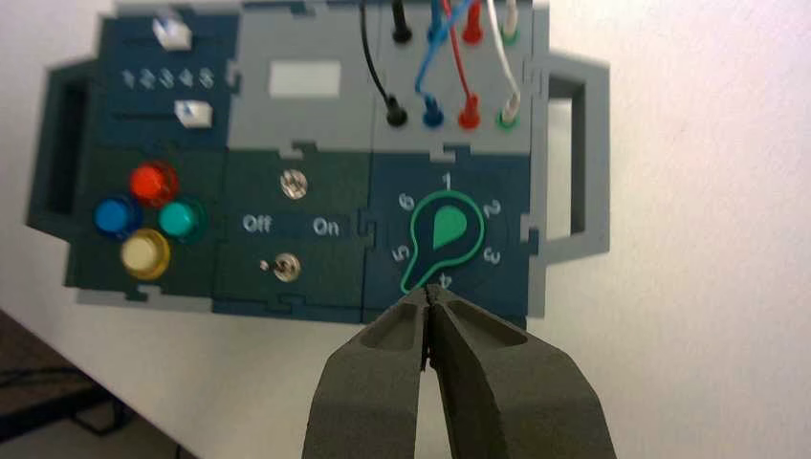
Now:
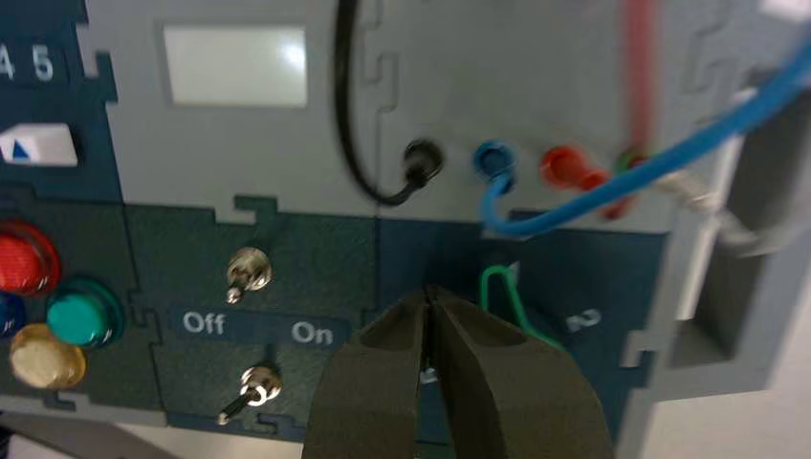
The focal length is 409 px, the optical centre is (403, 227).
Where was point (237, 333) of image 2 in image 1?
[277, 229]
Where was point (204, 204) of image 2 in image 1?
[273, 148]
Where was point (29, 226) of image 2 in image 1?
[166, 163]
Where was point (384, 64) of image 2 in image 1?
[379, 76]
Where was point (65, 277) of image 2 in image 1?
[178, 194]
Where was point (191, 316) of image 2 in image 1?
[249, 218]
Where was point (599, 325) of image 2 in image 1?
[501, 213]
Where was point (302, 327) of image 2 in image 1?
[320, 222]
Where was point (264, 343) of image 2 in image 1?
[294, 236]
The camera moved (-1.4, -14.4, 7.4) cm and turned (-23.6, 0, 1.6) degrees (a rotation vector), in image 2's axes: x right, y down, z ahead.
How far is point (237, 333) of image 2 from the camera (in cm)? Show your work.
In image 1: (277, 229)
Lens distortion: small
Corrected for the turn = (277, 229) rotated by (23.6, 0, -1.6) degrees = (264, 55)
Shift in y = 55 − 333 = -278 px
Pixels from centre = 55 − 227 = -172 px
Depth = (focal length × move down − pixels from centre × move ahead) / shift = (409 × (-14.4) − (-172) × 7.4) / (-278) = (-5889.6 − (-1272.8)) / (-278) = -4616.8 / (-278) = 16.6 cm
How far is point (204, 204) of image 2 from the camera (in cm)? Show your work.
In image 1: (273, 148)
Lens distortion: small
Corrected for the turn = (273, 148) rotated by (23.6, 0, -1.6) degrees = (243, -50)
Shift in y = -50 − 204 = -254 px
Pixels from centre = -50 − 227 = -277 px
Depth = (focal length × move down − pixels from centre × move ahead) / shift = (409 × (-14.4) − (-277) × 7.4) / (-254) = (-5889.6 − (-2049.8)) / (-254) = -3839.8 / (-254) = 15.1 cm
